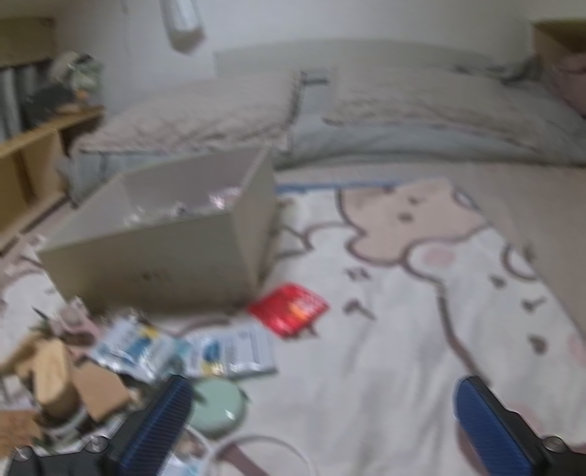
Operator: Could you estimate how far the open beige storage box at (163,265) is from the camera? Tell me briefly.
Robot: Looks like 31.5cm.
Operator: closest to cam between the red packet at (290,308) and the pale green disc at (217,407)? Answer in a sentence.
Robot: The pale green disc is closest.
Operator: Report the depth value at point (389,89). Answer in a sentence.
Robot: I'd say 83.3cm.
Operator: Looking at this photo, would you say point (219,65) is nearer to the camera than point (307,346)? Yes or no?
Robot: no
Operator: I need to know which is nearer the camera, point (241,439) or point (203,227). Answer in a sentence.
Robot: That would be point (241,439).
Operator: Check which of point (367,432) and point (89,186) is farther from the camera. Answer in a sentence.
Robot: Point (89,186) sits farther back.
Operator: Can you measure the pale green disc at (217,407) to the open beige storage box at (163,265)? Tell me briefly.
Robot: About 16.9cm.
